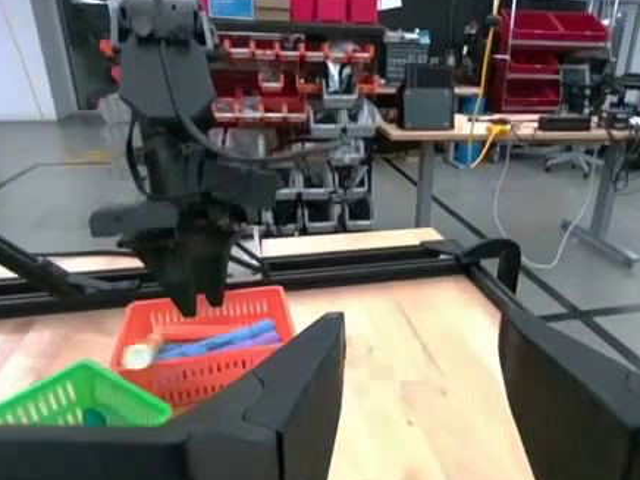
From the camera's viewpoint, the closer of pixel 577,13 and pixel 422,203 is pixel 422,203.
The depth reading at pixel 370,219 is eight feet.
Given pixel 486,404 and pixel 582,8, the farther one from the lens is pixel 582,8.
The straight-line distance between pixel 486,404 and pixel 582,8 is nineteen feet.
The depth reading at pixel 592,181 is fourteen feet.
